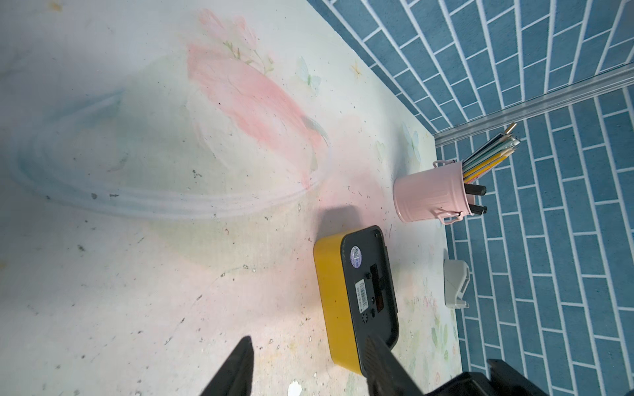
**Question:** The surface at column 535, row 288 or the surface at column 184, row 220, farther from camera?
**Answer:** surface at column 535, row 288

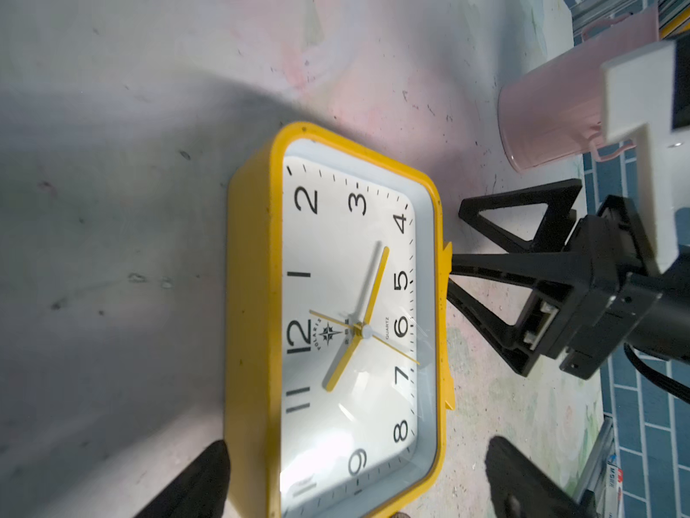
**Question:** The surface at column 236, row 430 or the surface at column 461, row 460, farther from camera?
**Answer:** surface at column 461, row 460

